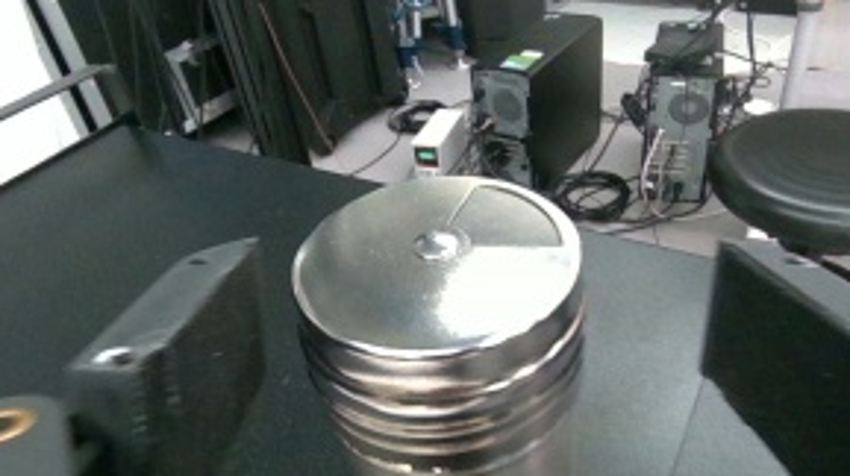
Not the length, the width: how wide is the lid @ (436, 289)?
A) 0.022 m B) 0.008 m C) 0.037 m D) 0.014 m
C)
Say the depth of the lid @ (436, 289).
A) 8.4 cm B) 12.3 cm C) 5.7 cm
A)
